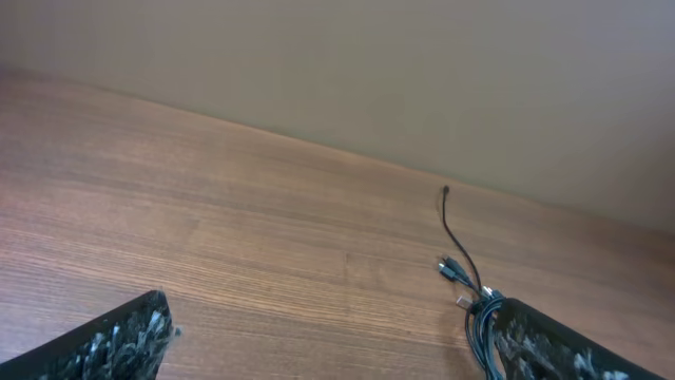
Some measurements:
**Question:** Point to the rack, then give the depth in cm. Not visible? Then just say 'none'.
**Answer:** none

**Question:** Of point (501,69) and point (75,316), which has the smaller depth? Answer in a sentence.
**Answer:** I'd say point (75,316).

**Question:** Estimate the camera's range to point (552,64). (in cm) Answer in a sentence.
**Answer:** It's about 57.4 cm away.

**Question:** Give the pixel coordinates of the plain beige wall. Not visible? Then just say 'none'.
**Answer:** (423,63)

**Question:** Find the coil. Give the pixel, then the depth in cm. Not visible? Then just say 'none'.
**Answer:** (477,316), 34.2 cm

